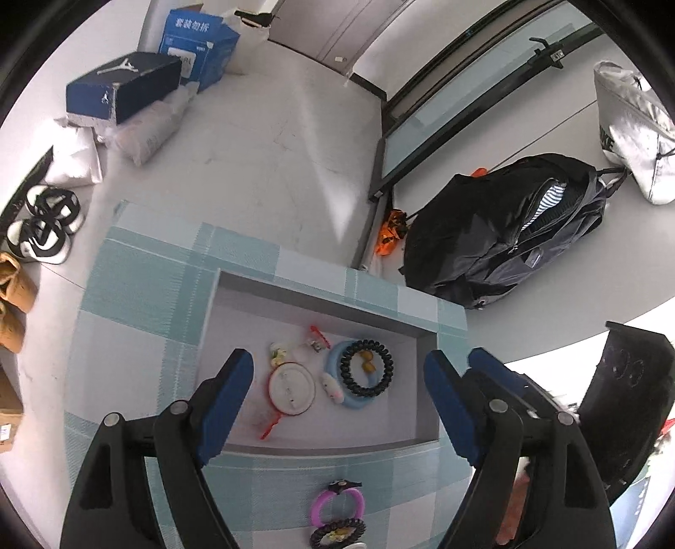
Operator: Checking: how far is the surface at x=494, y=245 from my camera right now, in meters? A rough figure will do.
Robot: Close to 0.39 m.
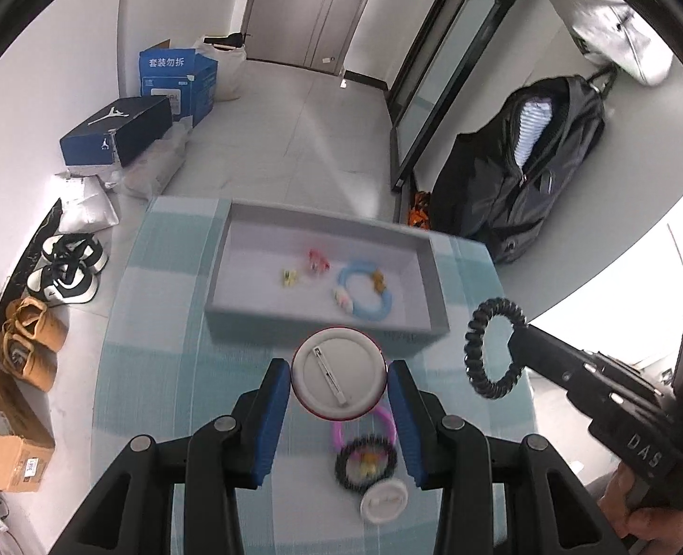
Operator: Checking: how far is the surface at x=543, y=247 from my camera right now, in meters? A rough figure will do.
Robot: Close to 0.47 m.
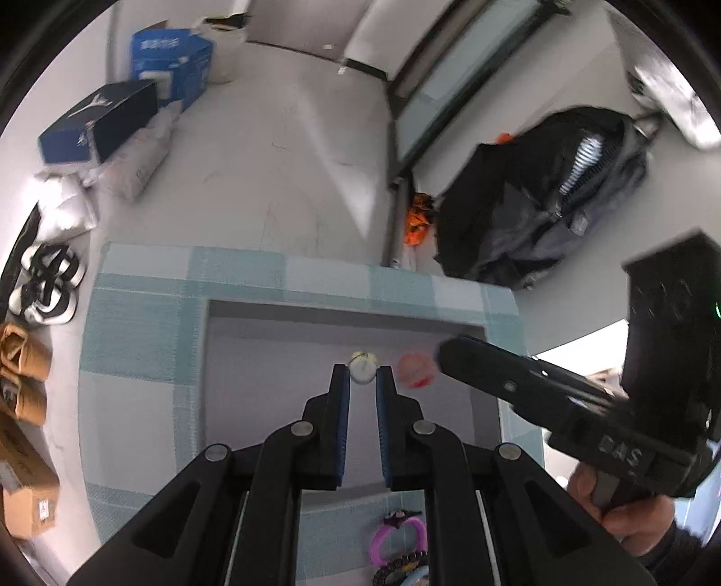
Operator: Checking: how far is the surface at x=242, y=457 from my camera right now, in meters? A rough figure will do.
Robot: Close to 0.07 m.
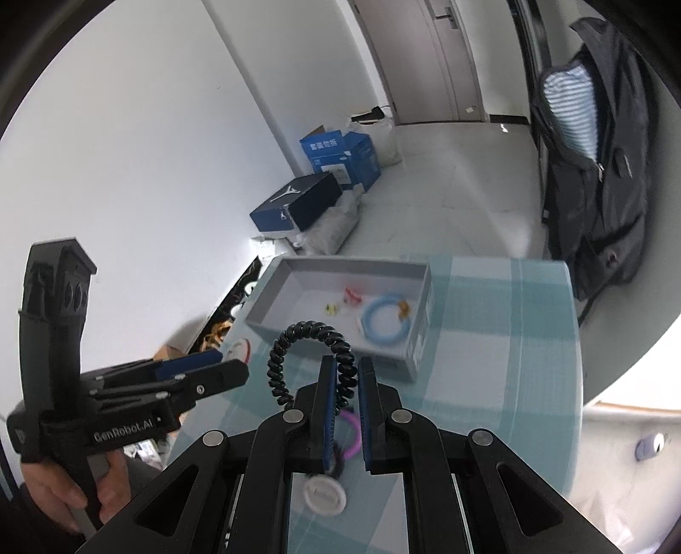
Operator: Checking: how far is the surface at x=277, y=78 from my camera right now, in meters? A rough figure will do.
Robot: Close to 1.01 m.
